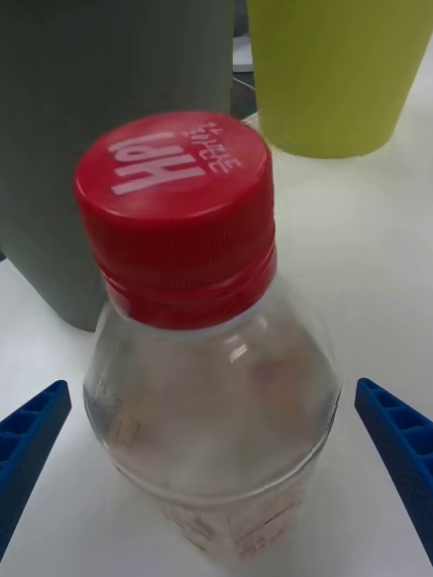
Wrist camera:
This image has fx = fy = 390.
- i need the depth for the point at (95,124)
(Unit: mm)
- Roughly 158 millimetres
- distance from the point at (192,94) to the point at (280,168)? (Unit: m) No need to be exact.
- Roughly 0.26 metres
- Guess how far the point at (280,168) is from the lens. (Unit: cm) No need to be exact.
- Roughly 42 centimetres
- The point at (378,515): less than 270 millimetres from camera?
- Yes
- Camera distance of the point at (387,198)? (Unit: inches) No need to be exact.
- Roughly 15 inches
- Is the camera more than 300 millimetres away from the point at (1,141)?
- No
